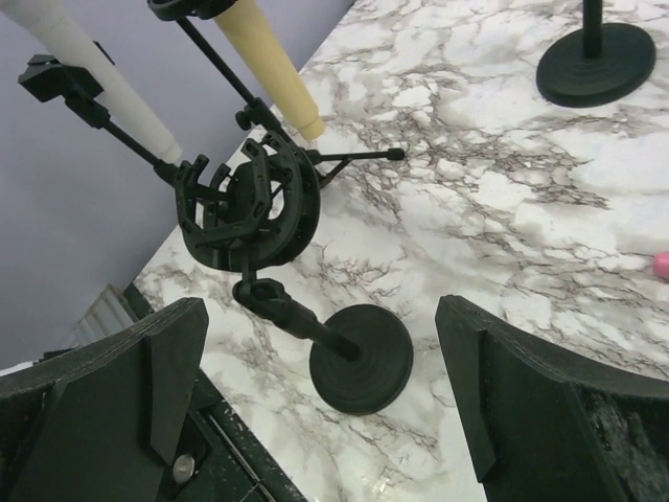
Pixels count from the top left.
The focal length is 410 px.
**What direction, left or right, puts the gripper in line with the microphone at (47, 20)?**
Left.

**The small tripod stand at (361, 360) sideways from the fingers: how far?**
Right: 0.030 m.

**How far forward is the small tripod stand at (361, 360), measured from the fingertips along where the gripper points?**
~0.096 m.

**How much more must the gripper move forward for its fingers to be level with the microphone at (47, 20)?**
~0.274 m.

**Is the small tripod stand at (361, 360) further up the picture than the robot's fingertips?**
No.

